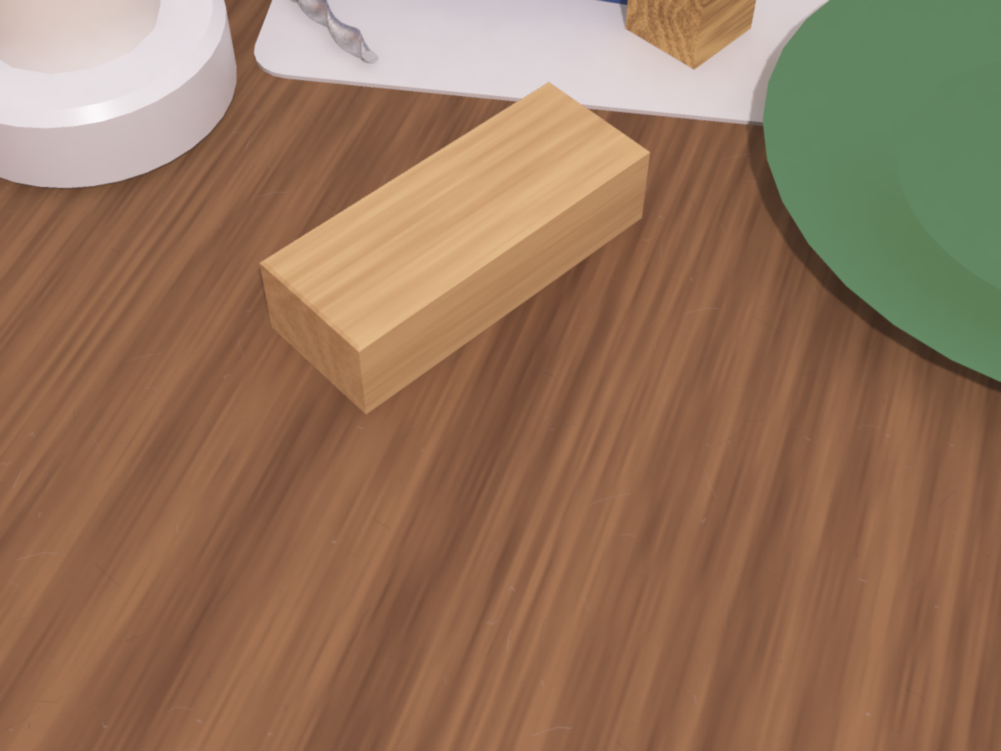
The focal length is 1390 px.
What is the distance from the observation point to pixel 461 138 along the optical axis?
1.470ft

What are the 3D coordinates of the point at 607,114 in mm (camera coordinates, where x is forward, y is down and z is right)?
(504, -94, 39)

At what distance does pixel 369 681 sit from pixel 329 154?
0.202m

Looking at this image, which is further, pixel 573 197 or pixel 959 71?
pixel 959 71

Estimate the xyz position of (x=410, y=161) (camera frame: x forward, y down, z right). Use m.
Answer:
(0.488, -0.075, -0.031)

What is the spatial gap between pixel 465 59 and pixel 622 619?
236 mm

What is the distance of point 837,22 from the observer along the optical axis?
0.508m

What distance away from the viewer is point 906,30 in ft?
1.684

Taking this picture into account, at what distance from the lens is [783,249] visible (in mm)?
463

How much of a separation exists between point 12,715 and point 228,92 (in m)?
0.235

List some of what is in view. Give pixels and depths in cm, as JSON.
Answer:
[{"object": "block", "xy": [454, 244], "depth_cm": 42.0}]

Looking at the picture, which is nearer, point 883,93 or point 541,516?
point 541,516

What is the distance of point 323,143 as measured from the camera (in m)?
0.493

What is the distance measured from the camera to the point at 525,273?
17.17 inches

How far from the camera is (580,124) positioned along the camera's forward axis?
1.485ft

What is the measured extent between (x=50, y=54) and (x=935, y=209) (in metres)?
0.298

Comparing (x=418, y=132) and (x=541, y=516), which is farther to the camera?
(x=418, y=132)

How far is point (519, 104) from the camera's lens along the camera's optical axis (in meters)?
0.458
